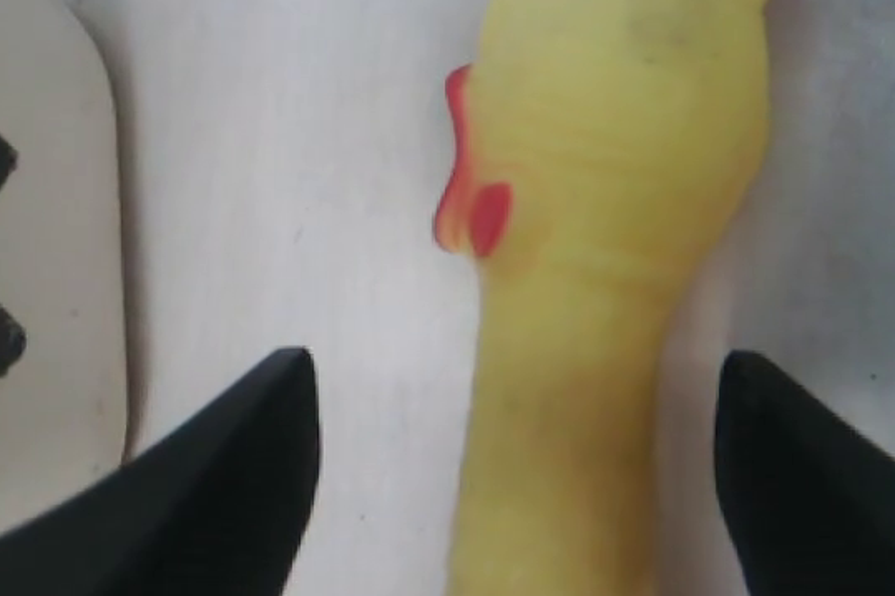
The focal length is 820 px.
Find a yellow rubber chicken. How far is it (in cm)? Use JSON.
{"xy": [610, 100], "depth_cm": 10.4}
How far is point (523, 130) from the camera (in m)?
0.11
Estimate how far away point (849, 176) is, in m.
0.12
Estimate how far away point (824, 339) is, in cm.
12.4
